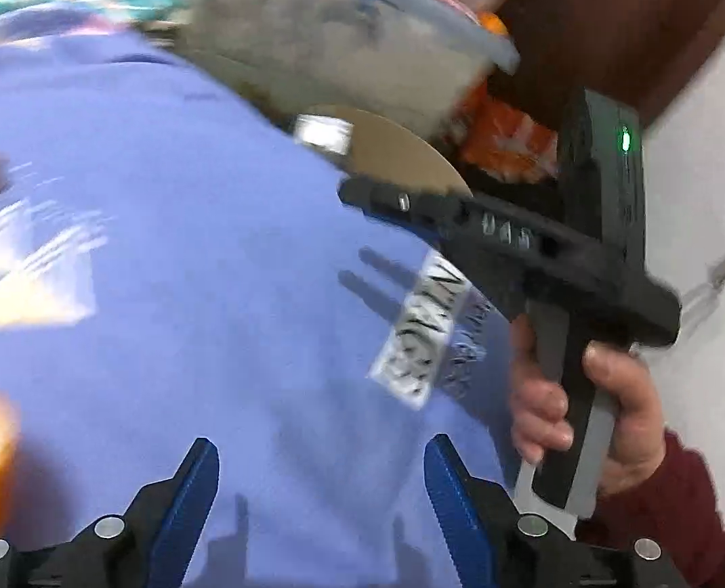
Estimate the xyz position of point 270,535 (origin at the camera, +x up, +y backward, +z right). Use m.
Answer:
(-0.100, -0.148, -0.037)

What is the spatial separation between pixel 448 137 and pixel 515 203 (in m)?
0.34

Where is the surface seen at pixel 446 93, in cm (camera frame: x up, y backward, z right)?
(25.3, -47.3, 10.9)

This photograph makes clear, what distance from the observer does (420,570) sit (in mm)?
166

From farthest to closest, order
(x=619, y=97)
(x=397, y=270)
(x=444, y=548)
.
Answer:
(x=619, y=97) > (x=397, y=270) > (x=444, y=548)

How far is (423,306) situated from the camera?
0.28 metres

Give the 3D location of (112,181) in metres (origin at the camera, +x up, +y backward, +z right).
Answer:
(0.079, -0.230, -0.160)

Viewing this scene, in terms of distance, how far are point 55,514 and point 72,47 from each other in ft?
1.52

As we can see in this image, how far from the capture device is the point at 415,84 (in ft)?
1.54

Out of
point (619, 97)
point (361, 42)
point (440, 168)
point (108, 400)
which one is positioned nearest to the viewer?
point (108, 400)

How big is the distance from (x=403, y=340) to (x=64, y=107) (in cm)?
33.1

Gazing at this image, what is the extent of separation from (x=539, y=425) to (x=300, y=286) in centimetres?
15.3

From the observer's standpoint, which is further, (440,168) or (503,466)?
(440,168)

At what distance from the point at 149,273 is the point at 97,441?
0.10 meters

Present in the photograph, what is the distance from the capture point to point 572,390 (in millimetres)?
178

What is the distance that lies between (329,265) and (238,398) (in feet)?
0.37

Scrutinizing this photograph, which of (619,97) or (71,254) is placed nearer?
(71,254)

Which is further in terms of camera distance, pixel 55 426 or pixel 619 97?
pixel 619 97

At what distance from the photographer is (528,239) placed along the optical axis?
15.4 centimetres

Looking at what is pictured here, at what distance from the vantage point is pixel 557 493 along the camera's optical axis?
0.562 feet

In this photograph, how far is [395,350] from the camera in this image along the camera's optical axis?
24.8cm

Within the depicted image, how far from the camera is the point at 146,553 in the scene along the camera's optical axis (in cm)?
5.9

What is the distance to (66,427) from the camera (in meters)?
0.13
